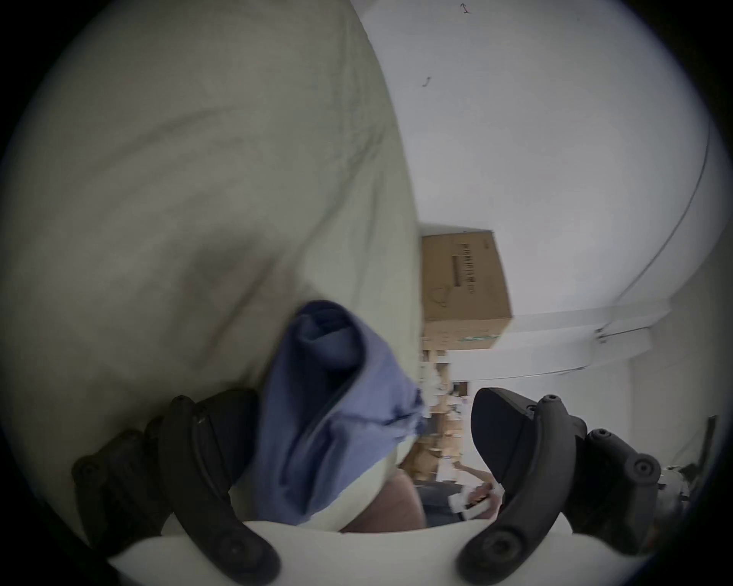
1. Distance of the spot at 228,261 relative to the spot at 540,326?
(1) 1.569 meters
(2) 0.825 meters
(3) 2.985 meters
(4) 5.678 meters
(3)
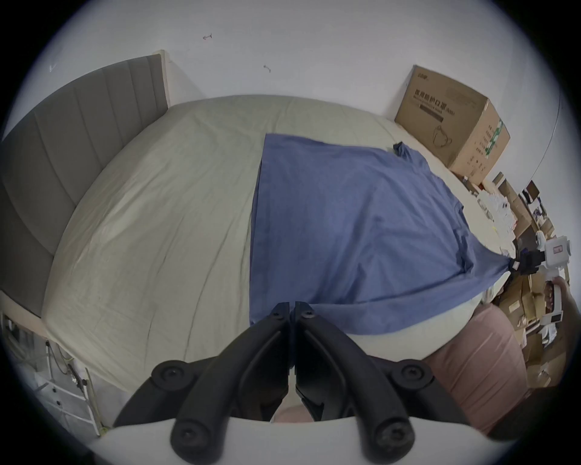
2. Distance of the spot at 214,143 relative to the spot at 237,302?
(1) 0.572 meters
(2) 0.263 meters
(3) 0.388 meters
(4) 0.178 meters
(3)
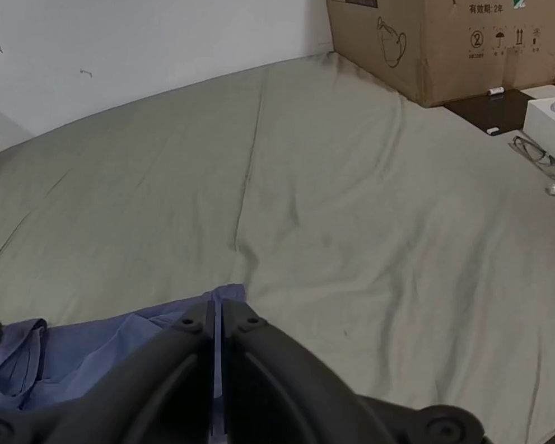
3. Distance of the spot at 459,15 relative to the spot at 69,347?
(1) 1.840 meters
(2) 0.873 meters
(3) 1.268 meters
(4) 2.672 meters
(2)
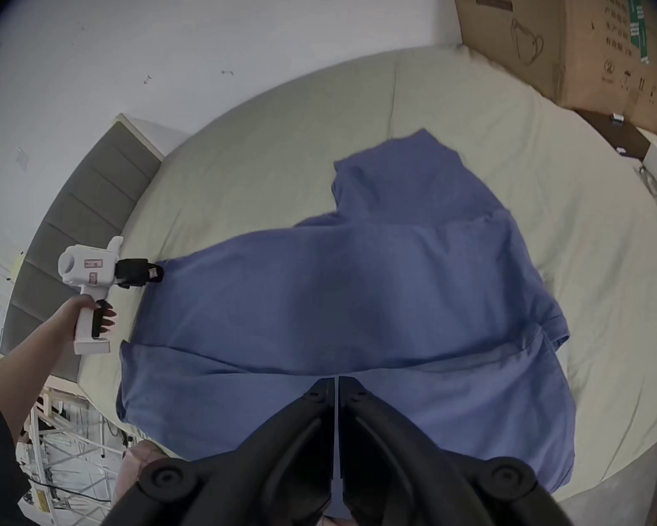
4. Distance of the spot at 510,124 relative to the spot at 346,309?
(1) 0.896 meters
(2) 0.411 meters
(2)
